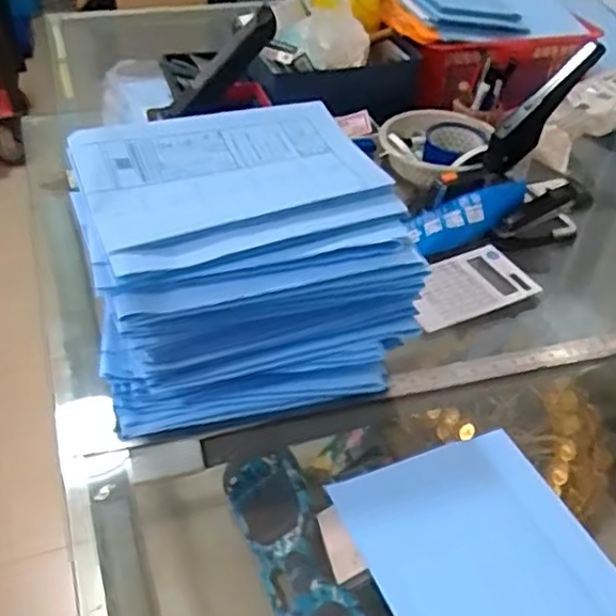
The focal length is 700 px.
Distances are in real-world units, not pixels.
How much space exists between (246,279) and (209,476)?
45.43 inches

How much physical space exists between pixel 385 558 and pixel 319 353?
0.714 feet

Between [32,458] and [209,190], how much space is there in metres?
1.64

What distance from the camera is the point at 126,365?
716mm

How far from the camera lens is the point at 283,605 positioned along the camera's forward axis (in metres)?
1.48

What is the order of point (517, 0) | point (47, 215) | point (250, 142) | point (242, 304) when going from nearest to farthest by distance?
point (242, 304) → point (250, 142) → point (47, 215) → point (517, 0)

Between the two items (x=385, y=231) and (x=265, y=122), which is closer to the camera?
(x=385, y=231)

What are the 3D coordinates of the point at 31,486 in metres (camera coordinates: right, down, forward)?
(-0.800, 0.515, 1.997)

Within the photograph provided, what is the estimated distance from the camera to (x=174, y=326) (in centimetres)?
65.2

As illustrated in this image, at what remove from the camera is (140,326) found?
640mm

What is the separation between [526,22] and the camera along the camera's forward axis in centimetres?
136.6

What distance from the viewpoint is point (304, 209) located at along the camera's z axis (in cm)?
67.6

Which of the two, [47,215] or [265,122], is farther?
[47,215]

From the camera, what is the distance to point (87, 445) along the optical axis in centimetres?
71.1

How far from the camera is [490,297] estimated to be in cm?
90.2

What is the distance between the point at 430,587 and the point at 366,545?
7.7 centimetres

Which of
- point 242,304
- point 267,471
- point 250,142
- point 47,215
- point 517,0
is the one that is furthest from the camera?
point 267,471

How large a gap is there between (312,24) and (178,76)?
0.848ft

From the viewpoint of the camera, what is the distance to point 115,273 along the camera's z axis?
60.9 cm

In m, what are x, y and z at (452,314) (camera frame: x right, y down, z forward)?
(0.185, 0.008, 0.900)

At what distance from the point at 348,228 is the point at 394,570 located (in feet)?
1.12

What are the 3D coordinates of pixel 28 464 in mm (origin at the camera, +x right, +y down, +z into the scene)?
(-825, 463, 2037)

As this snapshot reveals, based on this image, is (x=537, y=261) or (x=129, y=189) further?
(x=537, y=261)
